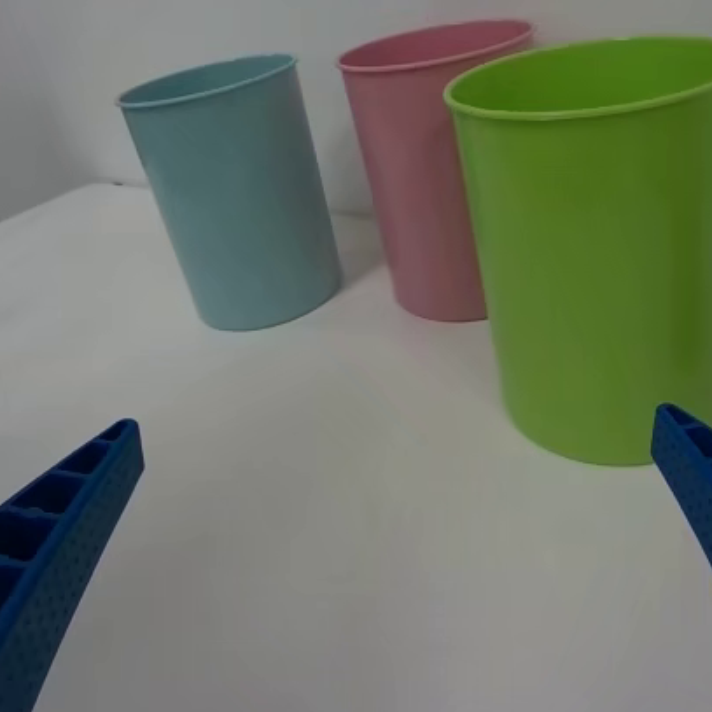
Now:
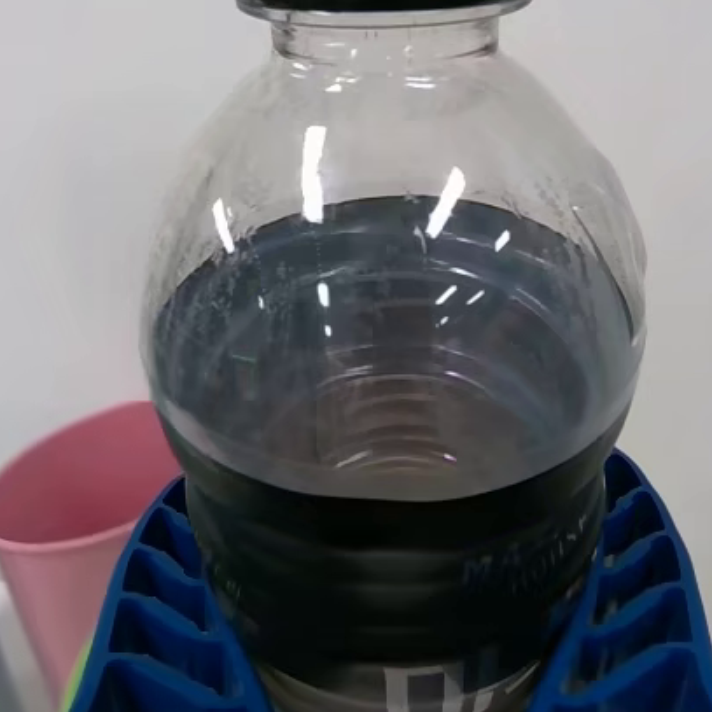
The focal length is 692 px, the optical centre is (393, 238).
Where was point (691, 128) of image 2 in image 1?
out of view
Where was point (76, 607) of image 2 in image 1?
[407, 118]
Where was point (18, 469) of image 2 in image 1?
[350, 52]
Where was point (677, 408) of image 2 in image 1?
out of view
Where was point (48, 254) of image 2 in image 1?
out of view
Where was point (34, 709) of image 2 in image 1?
[340, 264]
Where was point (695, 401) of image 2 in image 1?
out of view
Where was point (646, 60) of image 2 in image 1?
out of view
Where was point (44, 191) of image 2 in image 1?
out of view
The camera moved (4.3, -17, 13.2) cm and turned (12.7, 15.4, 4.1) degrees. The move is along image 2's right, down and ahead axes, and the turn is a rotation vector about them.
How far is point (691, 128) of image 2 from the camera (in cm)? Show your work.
In image 1: out of view, so can't triangulate
Depth by eye ≈ 35.4 cm
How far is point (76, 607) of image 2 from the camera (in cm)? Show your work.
In image 1: (407, 118)
Lens distortion: too large to triangulate
Depth by eye ≈ 36.6 cm
